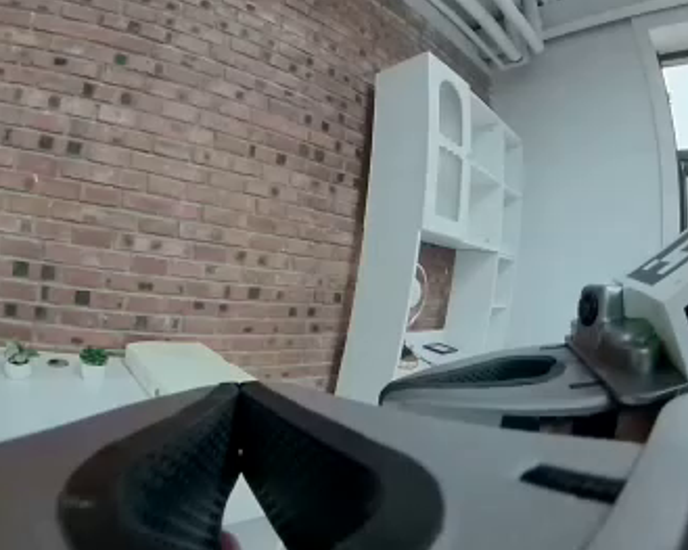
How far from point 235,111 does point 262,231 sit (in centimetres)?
41.7

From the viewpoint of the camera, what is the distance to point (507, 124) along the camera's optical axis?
82.60 inches

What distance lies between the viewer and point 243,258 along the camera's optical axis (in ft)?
3.303

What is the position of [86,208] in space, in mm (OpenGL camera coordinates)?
(-680, 169, -647)

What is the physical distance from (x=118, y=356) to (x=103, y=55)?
91.7 centimetres

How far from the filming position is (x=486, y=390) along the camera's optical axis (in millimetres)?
143

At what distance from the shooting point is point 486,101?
2.119 metres

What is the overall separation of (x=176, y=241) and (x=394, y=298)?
0.757m

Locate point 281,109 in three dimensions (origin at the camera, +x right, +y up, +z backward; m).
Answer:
(-0.197, 0.590, -1.026)

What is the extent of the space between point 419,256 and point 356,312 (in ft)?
1.670

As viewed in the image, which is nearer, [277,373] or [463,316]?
[277,373]

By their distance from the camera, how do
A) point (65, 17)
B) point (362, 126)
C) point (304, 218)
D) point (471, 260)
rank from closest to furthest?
point (65, 17), point (304, 218), point (362, 126), point (471, 260)

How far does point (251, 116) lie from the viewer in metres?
0.951

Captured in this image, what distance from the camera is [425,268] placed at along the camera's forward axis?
1656 millimetres

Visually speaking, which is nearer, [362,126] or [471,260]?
[362,126]

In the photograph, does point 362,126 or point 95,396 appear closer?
point 95,396

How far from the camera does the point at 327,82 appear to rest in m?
1.153

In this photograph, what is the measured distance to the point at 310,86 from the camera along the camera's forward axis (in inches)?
43.33

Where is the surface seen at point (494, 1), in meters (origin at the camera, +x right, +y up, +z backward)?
(0.938, 1.397, -1.386)

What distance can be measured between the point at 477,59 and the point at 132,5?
2.230 metres

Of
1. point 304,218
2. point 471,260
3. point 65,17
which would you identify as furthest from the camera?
point 471,260

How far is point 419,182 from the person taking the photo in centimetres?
111.1

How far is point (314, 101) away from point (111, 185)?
816 mm
